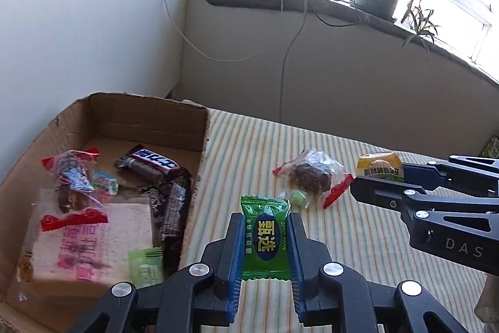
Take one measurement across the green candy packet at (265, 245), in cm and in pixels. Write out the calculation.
Actual size ≈ 3.8 cm
Opposite edges: (265, 197), (265, 278)
Size in pixels = 278 - 197 = 81 px
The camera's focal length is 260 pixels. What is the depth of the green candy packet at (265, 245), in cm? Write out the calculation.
Depth = focal length * actual size / size in pixels = 260 * 3.8 / 81 = 12.2 cm
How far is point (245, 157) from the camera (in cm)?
32.4
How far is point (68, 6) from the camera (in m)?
0.210
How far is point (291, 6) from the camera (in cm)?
56.7
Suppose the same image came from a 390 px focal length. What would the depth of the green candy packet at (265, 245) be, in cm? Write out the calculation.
Depth = focal length * actual size / size in pixels = 390 * 3.8 / 81 = 18.3 cm
